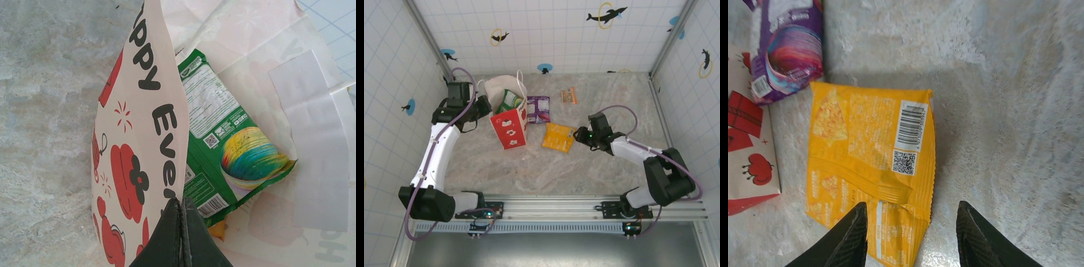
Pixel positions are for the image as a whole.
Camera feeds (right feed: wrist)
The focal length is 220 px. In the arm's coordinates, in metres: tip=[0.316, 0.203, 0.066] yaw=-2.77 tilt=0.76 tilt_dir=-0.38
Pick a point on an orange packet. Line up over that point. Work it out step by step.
Orange packet: at (867, 167)
Spot straight below the gripper: (961, 190)
Gap right in the image: about -0.057 m
Gap up in the image: about 0.014 m
Image right, in the arm's axes = (cos(yaw), sin(yaw)) = (cos(-2.77), sin(-2.77)) = (-0.932, -0.363)
Image up, in the arm's axes = (-sin(yaw), cos(yaw)) = (0.363, -0.932)
Move = gap right * image right + gap up * image up = -0.057 * (-0.932, -0.363) + 0.014 * (0.363, -0.932) = (0.058, 0.008) m
Goal = tip + move = (0.316, 0.203) + (0.058, 0.008) = (0.374, 0.211) m
Length of the move = sqrt(0.058^2 + 0.008^2) = 0.059 m
Lined up before the move (within 0.02 m)? 0.059 >= 0.02, so no
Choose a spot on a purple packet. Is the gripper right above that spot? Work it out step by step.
Purple packet: at (789, 50)
Spot straight below the gripper: (961, 190)
Gap right in the image: about -0.159 m
Gap up in the image: about 0.121 m
Image right, in the arm's axes = (cos(yaw), sin(yaw)) = (cos(-2.77), sin(-2.77)) = (-0.932, -0.363)
Image up, in the arm's axes = (-sin(yaw), cos(yaw)) = (0.363, -0.932)
Move = gap right * image right + gap up * image up = -0.159 * (-0.932, -0.363) + 0.121 * (0.363, -0.932) = (0.192, -0.055) m
Goal = tip + move = (0.316, 0.203) + (0.192, -0.055) = (0.508, 0.148) m
Length of the move = sqrt(0.192^2 + (-0.055)^2) = 0.200 m
Lined up (within 0.02 m)? 0.200 >= 0.02, so no
